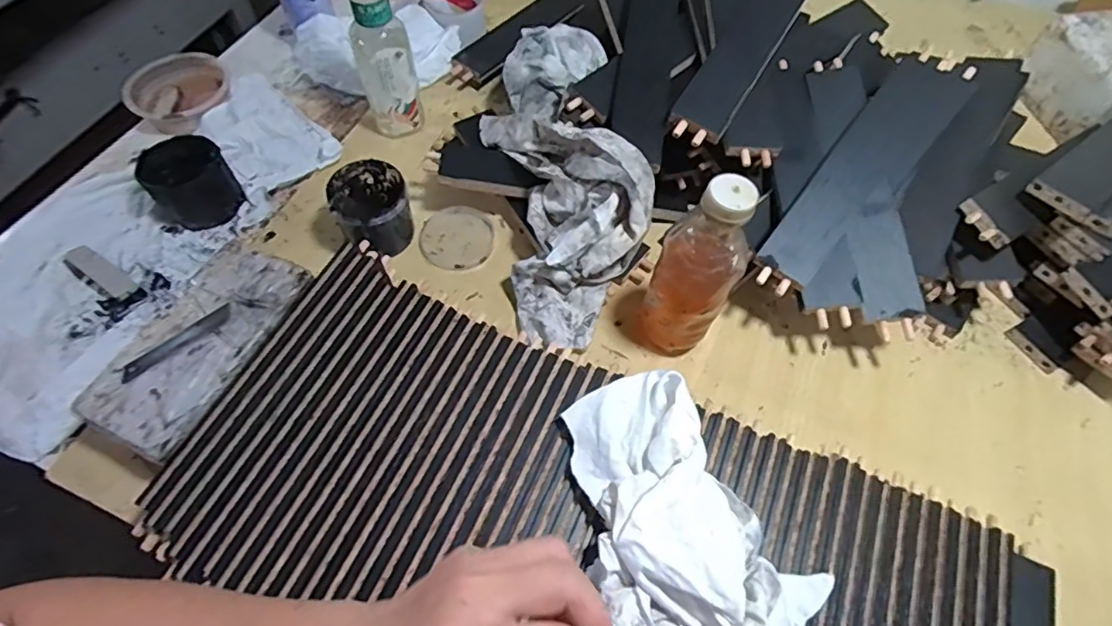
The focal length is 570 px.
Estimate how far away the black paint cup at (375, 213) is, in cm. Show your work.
Edges: (379, 159), (379, 255)
Real size ≈ 10.3 cm
Size in pixels = 255 − 159 = 96 px
Depth = focal length × real size ÷ size in pixels = 570 × 10.3 ÷ 96 = 61.2 cm
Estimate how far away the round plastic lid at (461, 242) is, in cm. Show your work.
Edges: (418, 239), (494, 239)
Real size ≈ 8.6 cm
Size in pixels = 494 − 418 = 76 px
Depth = focal length × real size ÷ size in pixels = 570 × 8.6 ÷ 76 = 64.5 cm
